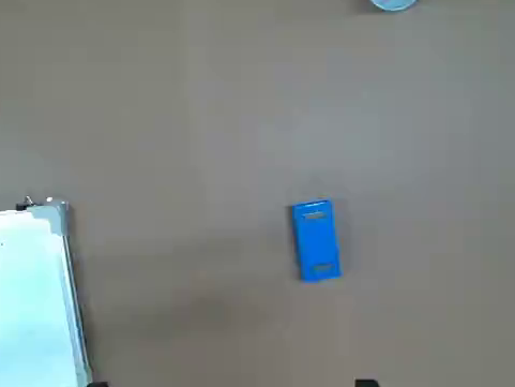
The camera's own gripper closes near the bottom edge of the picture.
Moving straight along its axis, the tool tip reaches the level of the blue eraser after 16.3 inches.
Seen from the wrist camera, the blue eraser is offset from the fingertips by 3.4 inches to the right.
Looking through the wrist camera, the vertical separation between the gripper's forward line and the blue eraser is 0.1 inches up.
